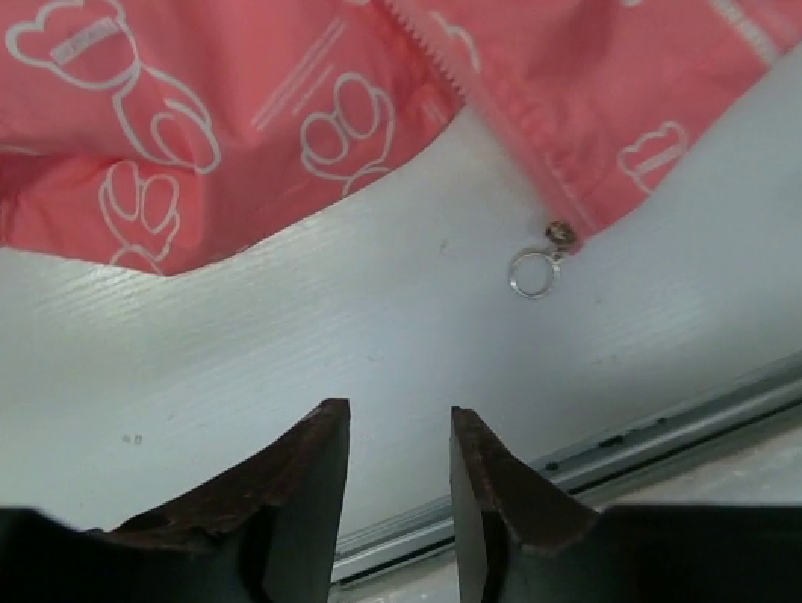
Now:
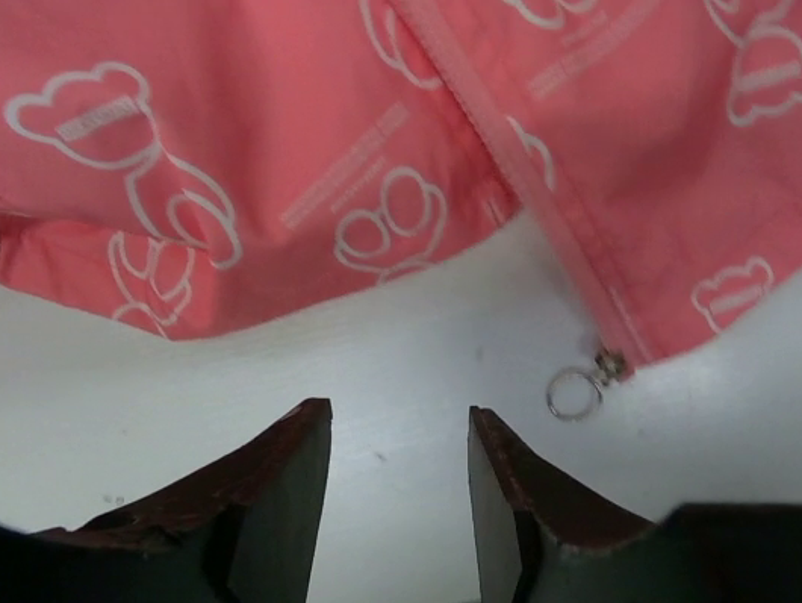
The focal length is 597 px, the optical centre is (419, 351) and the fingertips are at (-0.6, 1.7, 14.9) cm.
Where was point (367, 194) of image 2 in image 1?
[321, 97]
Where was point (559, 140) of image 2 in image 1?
[477, 25]
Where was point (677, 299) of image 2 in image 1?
[606, 166]
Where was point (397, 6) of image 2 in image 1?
out of view
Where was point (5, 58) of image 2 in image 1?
out of view
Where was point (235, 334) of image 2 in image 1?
[223, 260]
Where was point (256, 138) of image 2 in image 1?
[220, 54]
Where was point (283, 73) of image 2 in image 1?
out of view
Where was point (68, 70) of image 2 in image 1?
out of view
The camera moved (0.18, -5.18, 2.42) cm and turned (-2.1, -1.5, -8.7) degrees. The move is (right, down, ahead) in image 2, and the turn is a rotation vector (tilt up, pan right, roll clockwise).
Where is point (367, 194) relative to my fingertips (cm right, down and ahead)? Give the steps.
In image 1: (321, 97)
Lens distortion: small
With the camera's turn undone = (321, 97) rotated by (2.1, 1.5, 8.7) degrees = (377, 61)
Shift in y = 61 − 194 = -133 px
Pixels from centre = 61 − 351 = -290 px
Depth = (focal length × move down − pixels from centre × move ahead) ÷ shift = (597 × (-5.18) − (-290) × 2.42) ÷ (-133) = (-3092.46 − (-701.8)) ÷ (-133) = -2390.66 ÷ (-133) = 18.0 cm
Right of the camera = (x − centre x) × depth ÷ focal length = (367 − 419) × 18.0 ÷ 597 = -1.6 cm
Down from the camera = (y − centre y) × depth ÷ focal length = (194 − 351) × 18.0 ÷ 597 = -4.7 cm
Offset = (right, down, depth) − fingertips = (-1.6, -4.7, 18.0) − (-0.6, 1.7, 14.9) = (-1.0, -6.4, 3.1) cm
Between the fingers? no
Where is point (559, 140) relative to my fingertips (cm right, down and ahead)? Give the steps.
In image 1: (477, 25)
Lens distortion: small
With the camera's turn undone = (477, 25) rotated by (2.1, 1.5, 8.7) degrees = (546, 9)
Shift in y = 9 − 140 = -131 px
Pixels from centre = 9 − 351 = -342 px
Depth = (focal length × move down − pixels from centre × move ahead) ÷ shift = (597 × (-5.18) − (-342) × 2.42) ÷ (-131) = (-3092.46 − (-827.64)) ÷ (-131) = -2264.82 ÷ (-131) = 17.3 cm
Right of the camera = (x − centre x) × depth ÷ focal length = (559 − 419) × 17.3 ÷ 597 = 4.1 cm
Down from the camera = (y − centre y) × depth ÷ focal length = (140 − 351) × 17.3 ÷ 597 = -6.1 cm
Offset = (right, down, depth) − fingertips = (4.1, -6.1, 17.3) − (-0.6, 1.7, 14.9) = (4.7, -7.8, 2.4) cm
Between the fingers? no
